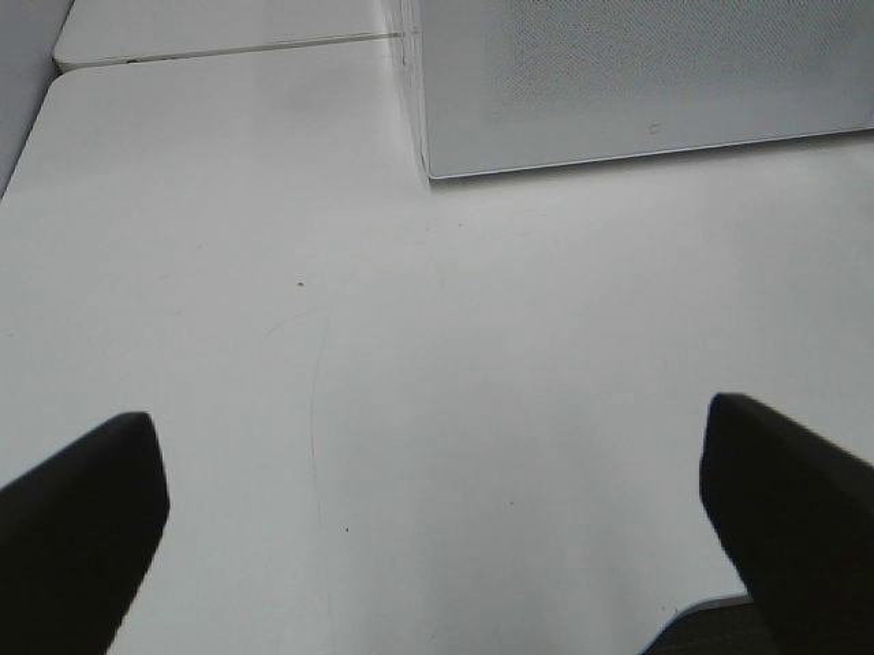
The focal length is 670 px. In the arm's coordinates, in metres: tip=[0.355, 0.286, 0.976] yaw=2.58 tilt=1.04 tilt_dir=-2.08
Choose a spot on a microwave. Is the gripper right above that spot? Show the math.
Microwave: pixel (516, 85)
Where the gripper would land: below the picture
Error right in the picture ≈ 0.046 m
Error up in the picture ≈ 0.341 m
Picture right, in the arm's axes = (cos(yaw), sin(yaw)) = (cos(2.58), sin(2.58)) = (-0.846, 0.533)
Picture up, in the arm's axes = (-sin(yaw), cos(yaw)) = (-0.533, -0.846)
Move = error right × picture right + error up × picture up = 0.046 × (-0.846, 0.533) + 0.341 × (-0.533, -0.846) = (-0.221, -0.264) m
Target = tip + move = (0.355, 0.286) + (-0.221, -0.264) = (0.134, 0.022) m
Distance to move = √((-0.221)² + (-0.264)²) = 0.344 m
Lined up (within 0.02 m)? 0.344 ≥ 0.02, so no
